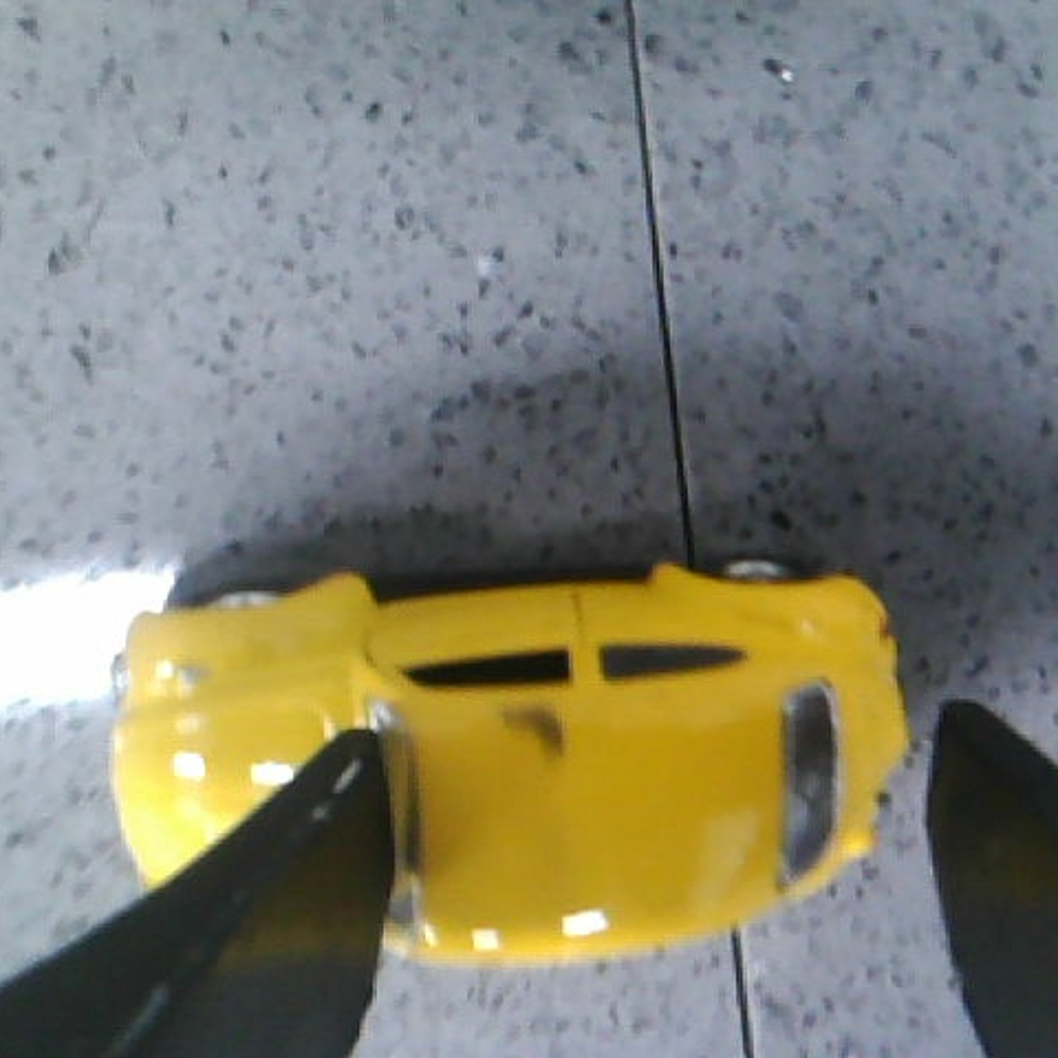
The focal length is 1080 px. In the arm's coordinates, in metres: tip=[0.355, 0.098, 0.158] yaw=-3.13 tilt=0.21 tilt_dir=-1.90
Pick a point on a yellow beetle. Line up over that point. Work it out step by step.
Yellow beetle: pixel (631, 765)
Where the gripper would land: (680, 801)
Gap right in the image ≈ -0.006 m
Gap up in the image ≈ 0.006 m
Image right, in the arm's axes = (cos(yaw), sin(yaw)) = (cos(-3.13), sin(-3.13)) = (-1.000, -0.012)
Image up, in the arm's axes = (-sin(yaw), cos(yaw)) = (0.012, -1.000)
Move = gap right × image right + gap up × image up = -0.006 × (-1.000, -0.012) + 0.006 × (0.012, -1.000) = (0.006, -0.006) m
Target = tip + move = (0.355, 0.098) + (0.006, -0.006) = (0.361, 0.092) m
Length of the move = √(0.006² + (-0.006)²) = 0.008 m
Lined up to begin with (within 0.02 m)? 0.008 < 0.02, so yes
